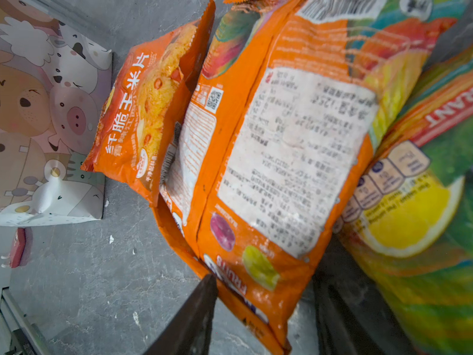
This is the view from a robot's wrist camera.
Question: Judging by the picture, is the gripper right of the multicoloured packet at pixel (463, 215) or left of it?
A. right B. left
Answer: B.

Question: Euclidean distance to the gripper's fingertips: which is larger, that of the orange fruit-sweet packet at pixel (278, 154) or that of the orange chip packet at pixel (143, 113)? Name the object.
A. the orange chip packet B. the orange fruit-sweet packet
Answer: A.

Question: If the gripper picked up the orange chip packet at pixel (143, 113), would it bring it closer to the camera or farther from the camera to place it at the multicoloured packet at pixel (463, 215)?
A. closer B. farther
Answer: A.

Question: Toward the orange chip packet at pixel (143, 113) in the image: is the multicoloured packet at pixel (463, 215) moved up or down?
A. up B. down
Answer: A.

